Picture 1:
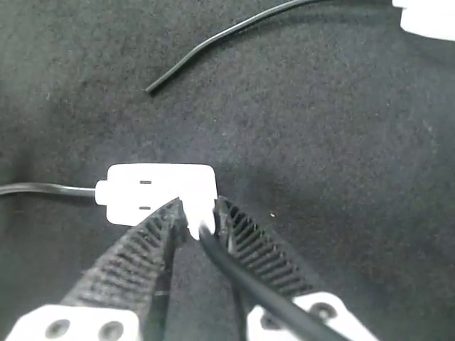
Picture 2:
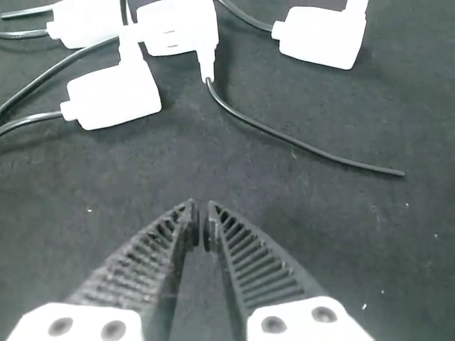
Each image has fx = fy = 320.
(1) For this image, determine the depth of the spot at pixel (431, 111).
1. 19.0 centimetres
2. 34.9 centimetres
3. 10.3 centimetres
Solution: 1.
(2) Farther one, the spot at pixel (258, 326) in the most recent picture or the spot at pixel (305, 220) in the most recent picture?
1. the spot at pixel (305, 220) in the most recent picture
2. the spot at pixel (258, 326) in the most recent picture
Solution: 1.
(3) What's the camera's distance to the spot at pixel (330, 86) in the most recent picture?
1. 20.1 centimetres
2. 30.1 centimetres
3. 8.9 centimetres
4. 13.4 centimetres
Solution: 1.
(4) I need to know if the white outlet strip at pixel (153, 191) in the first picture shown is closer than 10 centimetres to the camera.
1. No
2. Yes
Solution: 1.
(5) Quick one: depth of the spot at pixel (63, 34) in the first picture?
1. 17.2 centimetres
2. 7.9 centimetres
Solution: 1.
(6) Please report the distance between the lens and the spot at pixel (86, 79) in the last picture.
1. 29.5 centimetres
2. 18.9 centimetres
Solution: 2.
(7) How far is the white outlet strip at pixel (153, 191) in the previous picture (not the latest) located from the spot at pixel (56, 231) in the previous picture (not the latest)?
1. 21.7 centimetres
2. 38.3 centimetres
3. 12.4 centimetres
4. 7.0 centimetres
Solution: 4.
